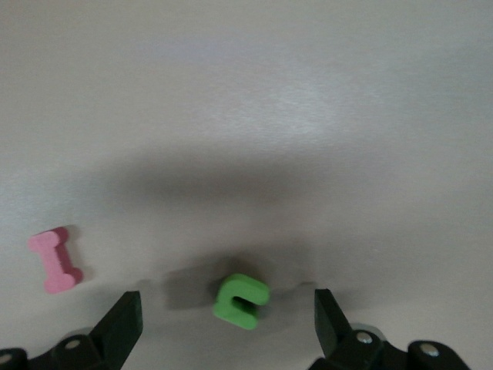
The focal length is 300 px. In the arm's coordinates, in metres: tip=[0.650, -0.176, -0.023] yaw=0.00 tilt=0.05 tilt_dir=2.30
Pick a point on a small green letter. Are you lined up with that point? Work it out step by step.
Small green letter: pixel (239, 301)
Spot straight below the gripper: (228, 294)
Offset right in the picture ≈ 0.007 m
Offset up in the picture ≈ 0.001 m
Picture right, in the arm's axes = (cos(yaw), sin(yaw)) = (cos(0.00), sin(0.00)) = (1.000, 0.000)
Picture up, in the arm's axes = (-sin(yaw), cos(yaw)) = (0.000, 1.000)
Move = offset right * picture right + offset up * picture up = 0.007 * (1.000, 0.000) + 0.001 * (0.000, 1.000) = (0.007, 0.001) m
Target = tip + move = (0.650, -0.176) + (0.007, 0.001) = (0.657, -0.175) m
Distance to move = sqrt(0.007^2 + 0.001^2) = 0.007 m
Lined up (within 0.02 m)? 0.007 < 0.02, so yes
